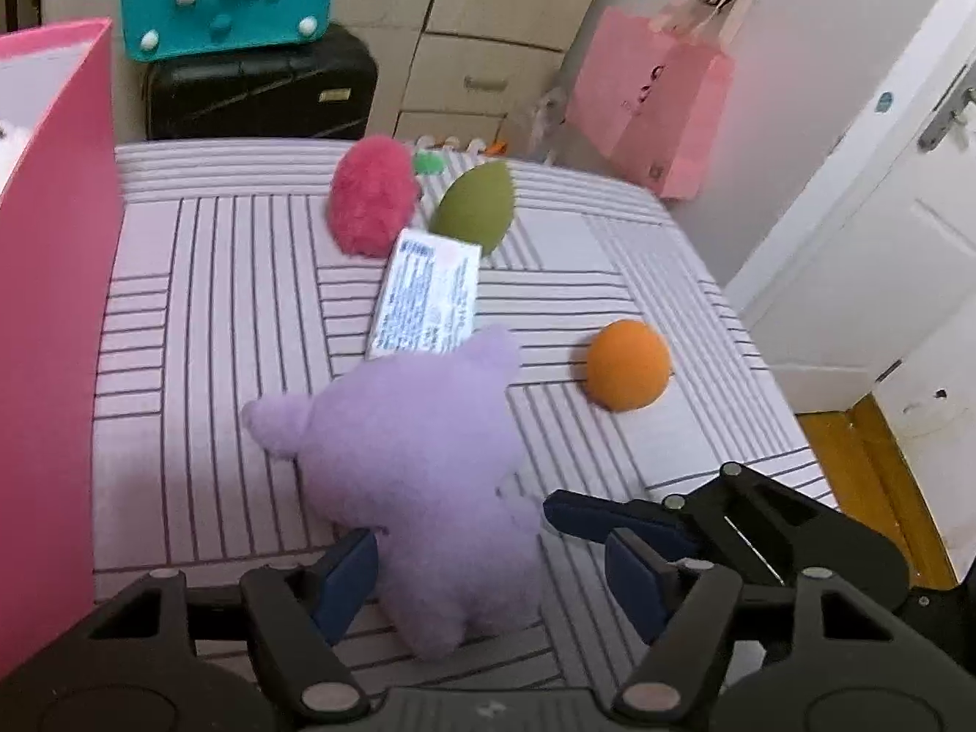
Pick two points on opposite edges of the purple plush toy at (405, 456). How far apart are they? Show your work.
Physical size ≈ 9.8 cm
Opposite edges: (372, 359), (466, 636)
Size in pixels = sqrt((466 - 372)^2 + (636 - 359)^2) = 293 px
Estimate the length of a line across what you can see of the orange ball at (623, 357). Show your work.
Physical size ≈ 4.3 cm
Opposite edges: (617, 320), (632, 411)
Size in pixels = sqrt((632 - 617)^2 + (411 - 320)^2) = 92 px
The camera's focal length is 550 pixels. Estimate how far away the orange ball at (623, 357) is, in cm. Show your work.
Distance = focal length * physical size / size in pixels = 550 * 4.3 / 92 = 25.7 cm
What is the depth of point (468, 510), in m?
0.167
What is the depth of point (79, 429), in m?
0.150
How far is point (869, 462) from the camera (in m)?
1.416
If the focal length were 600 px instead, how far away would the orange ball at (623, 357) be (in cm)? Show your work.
Distance = focal length * physical size / size in pixels = 600 * 4.3 / 92 = 28.0 cm
